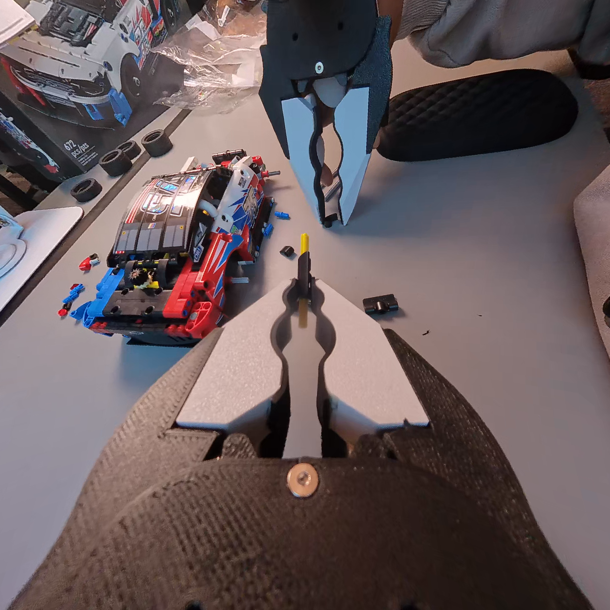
Along the camera's viewing axis, the grey table at column 462, row 264 is 200 mm out.
Along the camera's viewing axis, the spot at pixel column 1, row 94 is 364 mm out.
Along the camera's viewing axis, the spot at pixel column 543, row 18 is 213 mm out.
Along the camera's viewing axis, the spot at pixel column 397, row 341 is 90 mm out.
